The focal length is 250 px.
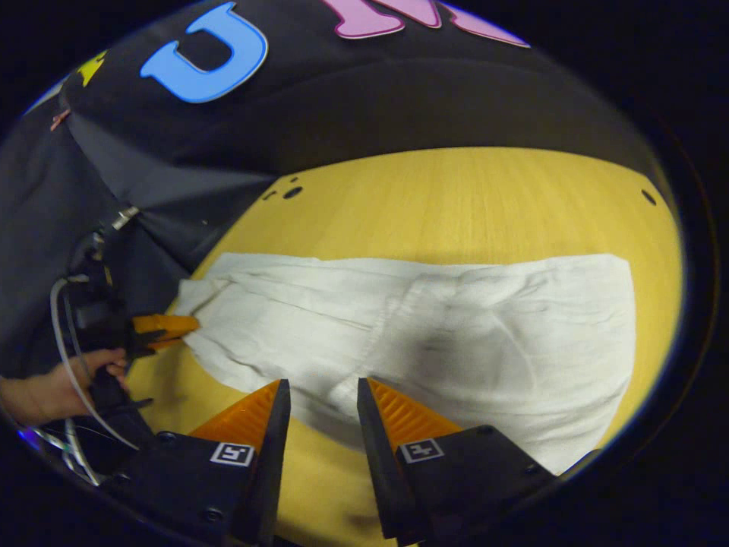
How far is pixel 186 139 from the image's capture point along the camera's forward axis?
0.406 meters

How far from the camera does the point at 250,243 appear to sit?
1.568 feet

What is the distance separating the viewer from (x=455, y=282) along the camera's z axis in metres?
0.229

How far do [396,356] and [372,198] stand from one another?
330 mm

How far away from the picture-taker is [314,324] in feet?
0.855

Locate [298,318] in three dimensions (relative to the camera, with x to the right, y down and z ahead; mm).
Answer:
(-76, 60, 273)

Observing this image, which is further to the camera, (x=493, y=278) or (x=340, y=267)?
(x=340, y=267)

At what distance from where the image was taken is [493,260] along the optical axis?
25.5 cm

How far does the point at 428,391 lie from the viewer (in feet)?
0.550

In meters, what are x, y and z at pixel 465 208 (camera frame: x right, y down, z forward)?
(0.155, -0.108, 0.332)

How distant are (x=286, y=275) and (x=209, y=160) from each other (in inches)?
19.73

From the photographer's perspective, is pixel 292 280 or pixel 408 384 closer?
pixel 408 384

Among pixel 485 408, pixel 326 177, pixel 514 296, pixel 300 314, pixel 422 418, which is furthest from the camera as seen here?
pixel 326 177

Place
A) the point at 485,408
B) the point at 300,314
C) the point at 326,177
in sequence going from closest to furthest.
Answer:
the point at 485,408 < the point at 300,314 < the point at 326,177

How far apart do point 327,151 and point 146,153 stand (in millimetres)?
528

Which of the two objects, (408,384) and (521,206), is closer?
(408,384)

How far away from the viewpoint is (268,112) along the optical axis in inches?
15.47

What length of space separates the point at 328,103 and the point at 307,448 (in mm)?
627

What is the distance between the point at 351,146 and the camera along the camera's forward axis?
1.692 feet

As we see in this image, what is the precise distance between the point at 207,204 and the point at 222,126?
32.5 centimetres

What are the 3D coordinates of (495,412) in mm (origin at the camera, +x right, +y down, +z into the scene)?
(107, 115, 138)

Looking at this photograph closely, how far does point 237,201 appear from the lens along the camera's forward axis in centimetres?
66.4

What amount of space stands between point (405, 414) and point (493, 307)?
0.454 feet
